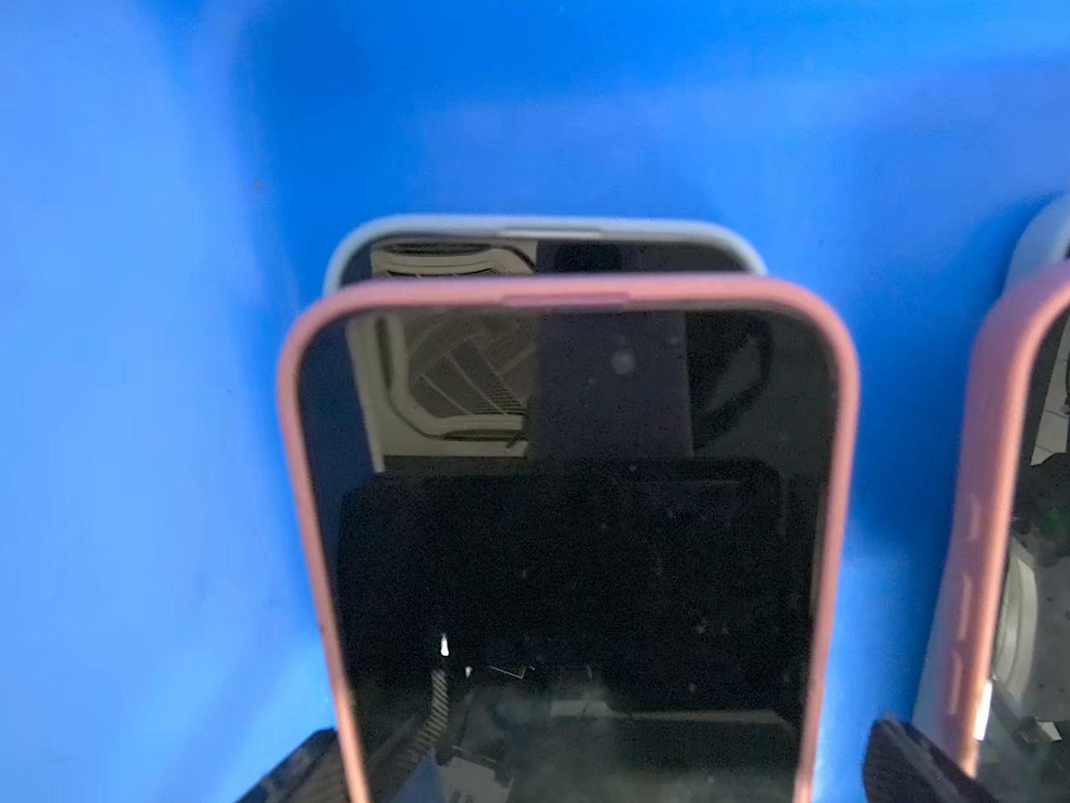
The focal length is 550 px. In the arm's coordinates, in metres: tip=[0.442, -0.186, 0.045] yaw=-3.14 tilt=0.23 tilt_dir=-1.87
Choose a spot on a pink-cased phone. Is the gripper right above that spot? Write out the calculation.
Pink-cased phone: at (1008, 352)
Going straight down, the gripper lands at: (579, 646)
Offset right in the image ~ 0.063 m
Offset up in the image ~ 0.063 m
Image right, in the arm's axes = (cos(yaw), sin(yaw)) = (cos(-3.14), sin(-3.14)) = (-1.000, -0.002)
Image up, in the arm's axes = (-sin(yaw), cos(yaw)) = (0.002, -1.000)
Move = offset right * image right + offset up * image up = 0.063 * (-1.000, -0.002) + 0.063 * (0.002, -1.000) = (-0.063, -0.063) m
Goal = tip + move = (0.442, -0.186) + (-0.063, -0.063) = (0.379, -0.249) m
Distance to move = sqrt((-0.063)**2 + (-0.063)**2) = 0.089 m
Lined up (within 0.02 m)? 0.089 >= 0.02, so no
